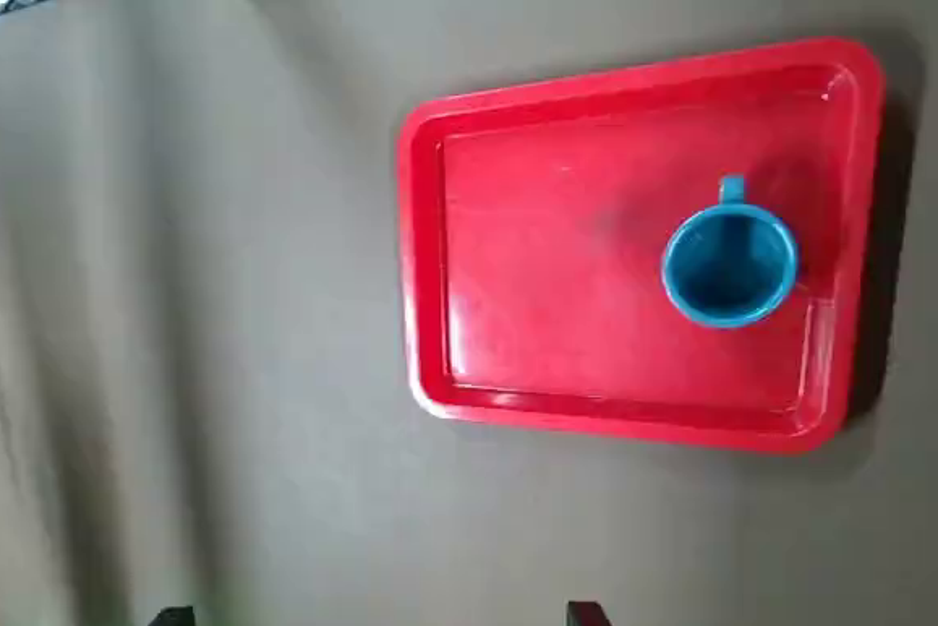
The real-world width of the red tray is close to 33.1 cm.
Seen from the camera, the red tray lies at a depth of 50.0 cm.
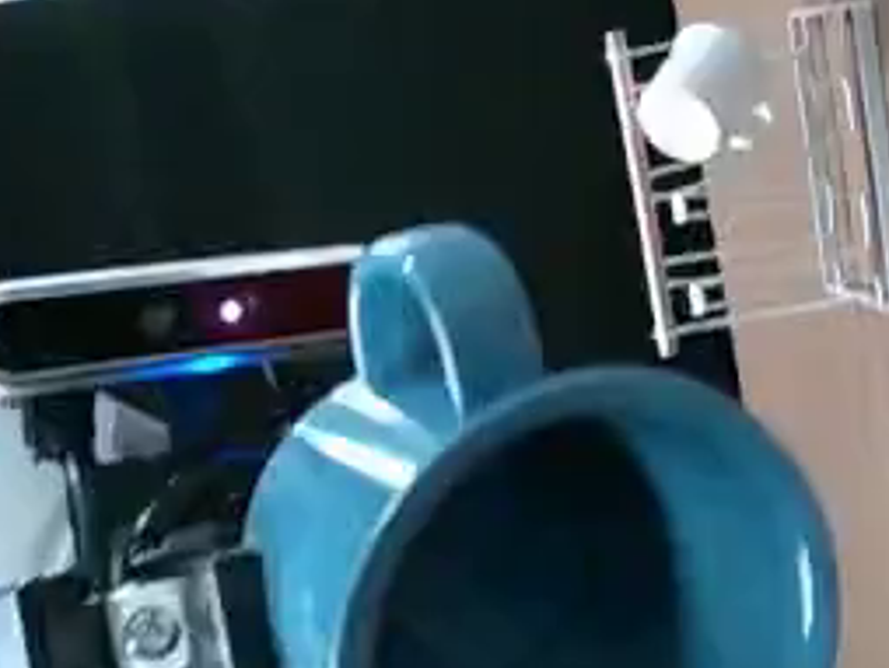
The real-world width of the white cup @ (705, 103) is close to 8.0 cm.
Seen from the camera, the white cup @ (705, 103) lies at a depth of 95.0 cm.
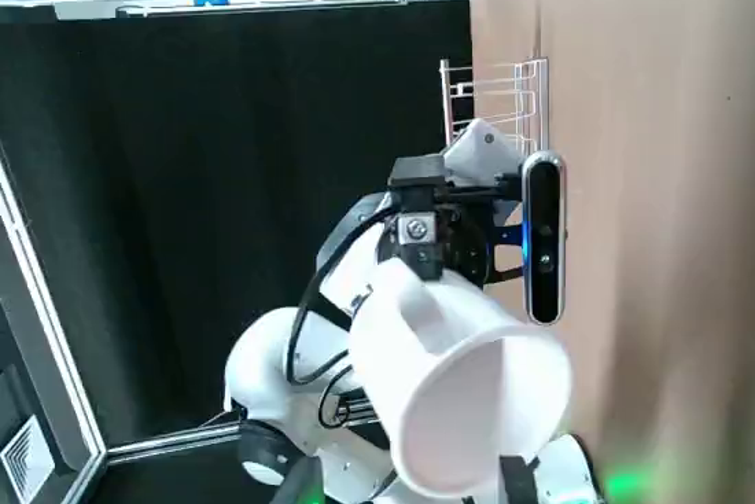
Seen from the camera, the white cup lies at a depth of 33.2 cm.
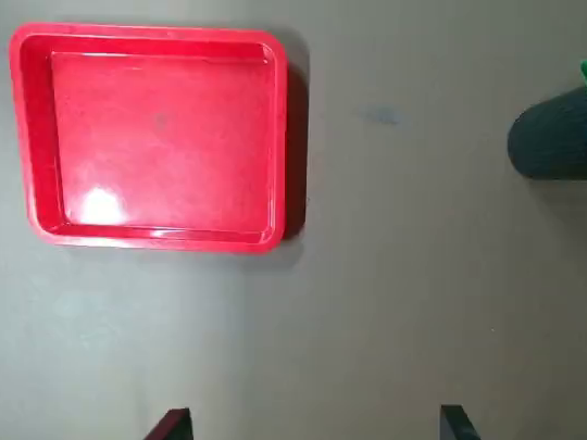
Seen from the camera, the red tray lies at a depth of 53.8 cm.
